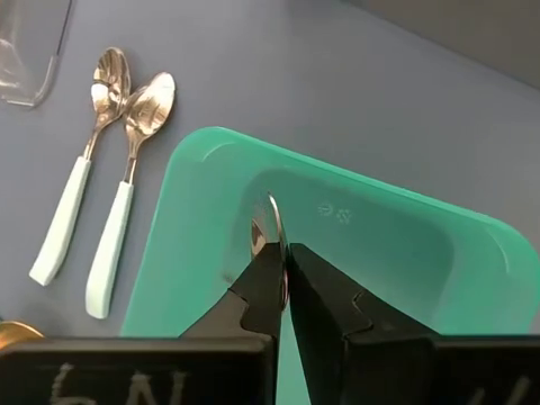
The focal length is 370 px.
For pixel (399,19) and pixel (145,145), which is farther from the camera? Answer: pixel (145,145)
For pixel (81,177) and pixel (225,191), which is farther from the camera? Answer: pixel (81,177)
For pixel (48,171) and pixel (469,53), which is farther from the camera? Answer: pixel (48,171)
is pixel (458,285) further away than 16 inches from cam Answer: No
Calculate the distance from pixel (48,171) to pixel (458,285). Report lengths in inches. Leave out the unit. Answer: 9.9
